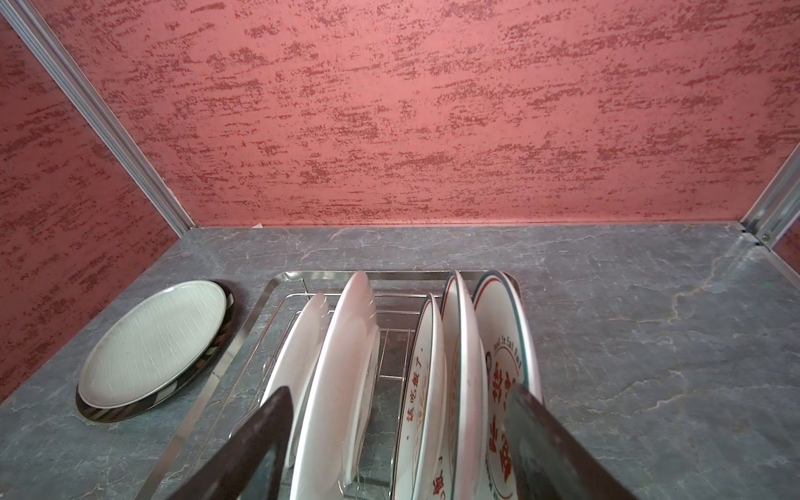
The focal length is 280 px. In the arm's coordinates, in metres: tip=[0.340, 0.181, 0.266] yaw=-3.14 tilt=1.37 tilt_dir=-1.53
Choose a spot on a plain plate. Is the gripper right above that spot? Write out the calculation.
Plain plate: at (298, 356)
Where the gripper would land: (425, 482)
Offset right in the picture ≈ -0.090 m
Offset up in the picture ≈ 0.076 m
Picture right, in the arm's axes = (cos(yaw), sin(yaw)) = (cos(-3.14), sin(-3.14)) = (-1.000, -0.002)
Picture up, in the arm's axes = (-sin(yaw), cos(yaw)) = (0.002, -1.000)
Move = offset right × picture right + offset up × picture up = -0.090 × (-1.000, -0.002) + 0.076 × (0.002, -1.000) = (0.090, -0.076) m
Target = tip + move = (0.340, 0.181) + (0.090, -0.076) = (0.430, 0.105) m
Length of the move = √(0.090² + (-0.076)²) = 0.118 m
Lined up (within 0.02 m)? 0.118 ≥ 0.02, so no
